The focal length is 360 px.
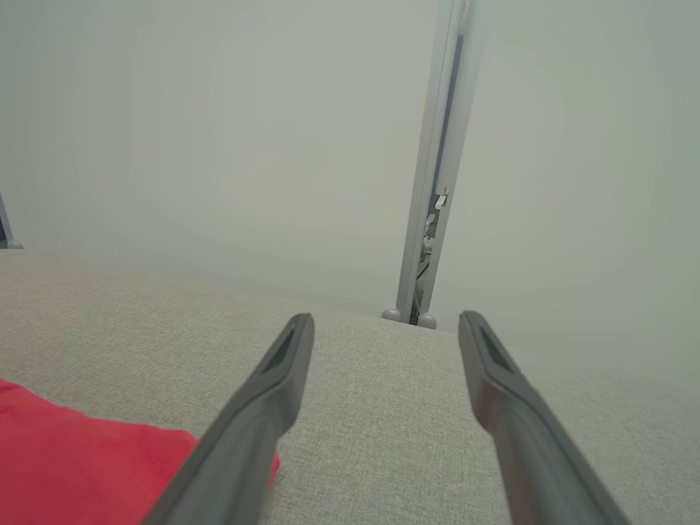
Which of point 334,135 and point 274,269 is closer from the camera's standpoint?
point 334,135

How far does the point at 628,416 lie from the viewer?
30.5cm

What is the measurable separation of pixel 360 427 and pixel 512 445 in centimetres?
21.6

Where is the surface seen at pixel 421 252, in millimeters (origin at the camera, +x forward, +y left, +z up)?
(712, -141, 19)

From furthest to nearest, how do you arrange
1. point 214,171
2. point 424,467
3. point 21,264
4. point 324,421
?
point 214,171
point 21,264
point 324,421
point 424,467

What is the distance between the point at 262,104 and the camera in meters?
0.687

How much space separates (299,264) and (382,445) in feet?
1.825

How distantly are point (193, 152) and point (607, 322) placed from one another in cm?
86.4

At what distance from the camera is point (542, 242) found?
627 millimetres

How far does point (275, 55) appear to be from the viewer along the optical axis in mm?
656

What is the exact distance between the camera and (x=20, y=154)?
0.846 metres

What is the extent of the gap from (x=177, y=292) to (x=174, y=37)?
0.501 meters

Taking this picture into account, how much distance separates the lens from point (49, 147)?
0.822 meters

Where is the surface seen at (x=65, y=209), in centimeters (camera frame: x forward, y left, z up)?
(86.8, 64.4, 11.8)

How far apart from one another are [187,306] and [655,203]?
0.715 metres

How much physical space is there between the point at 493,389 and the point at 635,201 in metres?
0.670

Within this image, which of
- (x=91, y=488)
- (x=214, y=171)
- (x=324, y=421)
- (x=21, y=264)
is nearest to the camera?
(x=91, y=488)

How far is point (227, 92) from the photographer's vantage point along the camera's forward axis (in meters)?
0.696

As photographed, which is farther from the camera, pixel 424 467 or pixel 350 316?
pixel 350 316

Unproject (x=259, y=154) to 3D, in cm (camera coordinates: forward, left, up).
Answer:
(71.8, 17.0, 20.4)

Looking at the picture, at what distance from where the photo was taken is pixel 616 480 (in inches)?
9.09

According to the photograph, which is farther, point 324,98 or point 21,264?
point 324,98

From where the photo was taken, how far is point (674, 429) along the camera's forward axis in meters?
0.293
